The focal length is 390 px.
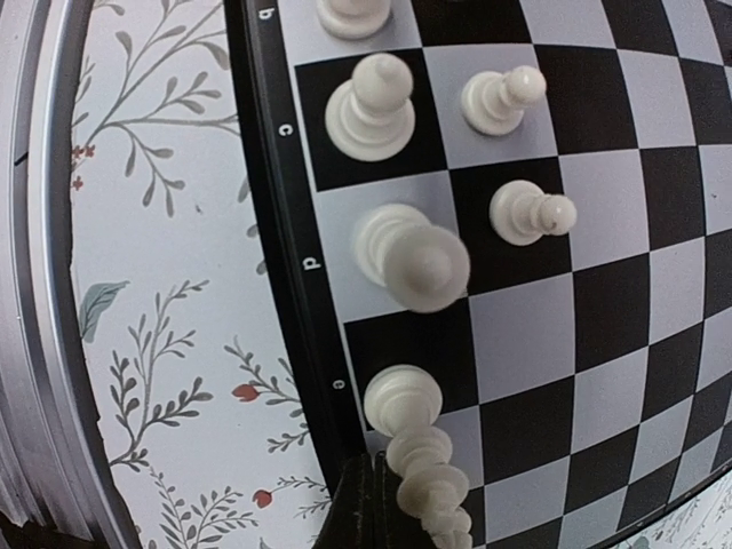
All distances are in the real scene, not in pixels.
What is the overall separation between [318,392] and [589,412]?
8.5 cm

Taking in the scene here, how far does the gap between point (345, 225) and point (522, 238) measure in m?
0.042

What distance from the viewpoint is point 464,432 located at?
0.102m

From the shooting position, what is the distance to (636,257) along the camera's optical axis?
0.099m

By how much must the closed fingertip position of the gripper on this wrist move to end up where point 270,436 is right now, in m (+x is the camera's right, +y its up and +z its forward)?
(-0.032, 0.000, 0.021)

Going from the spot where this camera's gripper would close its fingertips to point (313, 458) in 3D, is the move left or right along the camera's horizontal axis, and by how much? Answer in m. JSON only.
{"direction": "left", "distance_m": 0.019}

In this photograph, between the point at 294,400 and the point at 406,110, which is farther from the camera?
the point at 294,400

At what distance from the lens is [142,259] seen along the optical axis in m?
0.102

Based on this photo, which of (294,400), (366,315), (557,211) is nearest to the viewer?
(557,211)

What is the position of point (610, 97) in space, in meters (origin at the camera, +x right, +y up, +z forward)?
(0.070, 0.050, 0.090)

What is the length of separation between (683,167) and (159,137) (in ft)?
0.537

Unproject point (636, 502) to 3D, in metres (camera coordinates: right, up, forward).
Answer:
(0.115, -0.099, 0.119)

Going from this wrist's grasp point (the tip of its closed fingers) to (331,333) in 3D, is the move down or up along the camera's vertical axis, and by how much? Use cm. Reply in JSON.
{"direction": "up", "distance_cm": 3.7}

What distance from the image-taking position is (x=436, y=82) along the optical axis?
0.086m

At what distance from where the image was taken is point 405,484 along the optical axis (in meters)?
0.073

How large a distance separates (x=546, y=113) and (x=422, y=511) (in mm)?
98

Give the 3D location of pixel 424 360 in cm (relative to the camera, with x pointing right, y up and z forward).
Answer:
(1.5, -2.3, 9.7)

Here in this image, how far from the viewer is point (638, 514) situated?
0.399ft

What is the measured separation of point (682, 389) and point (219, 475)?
0.173 metres

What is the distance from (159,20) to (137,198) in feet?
0.185

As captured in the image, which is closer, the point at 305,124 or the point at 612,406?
the point at 305,124

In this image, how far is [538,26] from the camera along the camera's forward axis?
8.5cm

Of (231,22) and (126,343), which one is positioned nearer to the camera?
(231,22)

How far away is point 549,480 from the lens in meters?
0.109

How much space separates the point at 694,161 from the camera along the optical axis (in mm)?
96

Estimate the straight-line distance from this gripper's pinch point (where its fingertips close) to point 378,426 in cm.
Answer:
1.3

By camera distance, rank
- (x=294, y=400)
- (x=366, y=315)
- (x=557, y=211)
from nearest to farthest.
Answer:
1. (x=557, y=211)
2. (x=366, y=315)
3. (x=294, y=400)
